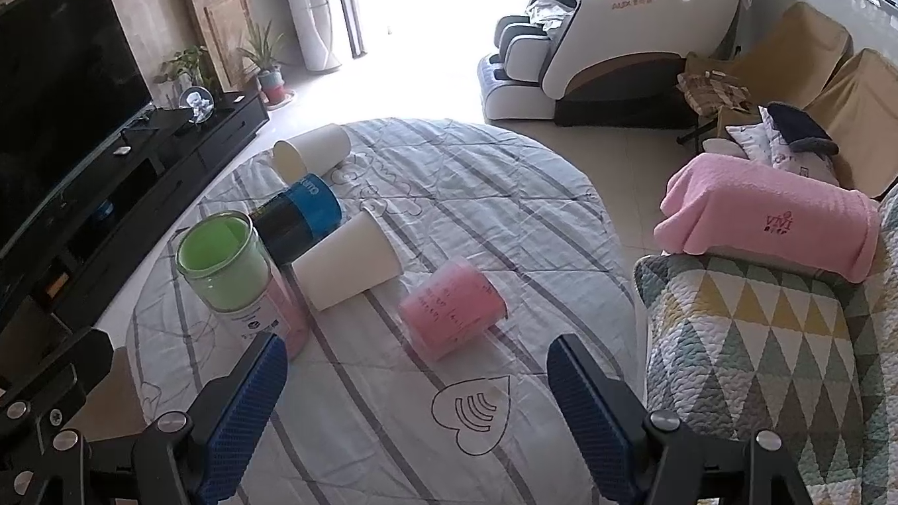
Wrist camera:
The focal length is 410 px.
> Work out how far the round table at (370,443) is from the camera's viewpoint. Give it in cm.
28.0
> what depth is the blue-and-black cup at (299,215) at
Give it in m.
0.410
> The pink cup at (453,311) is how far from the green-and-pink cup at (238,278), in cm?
15.9
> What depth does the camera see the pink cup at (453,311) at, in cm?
30.1
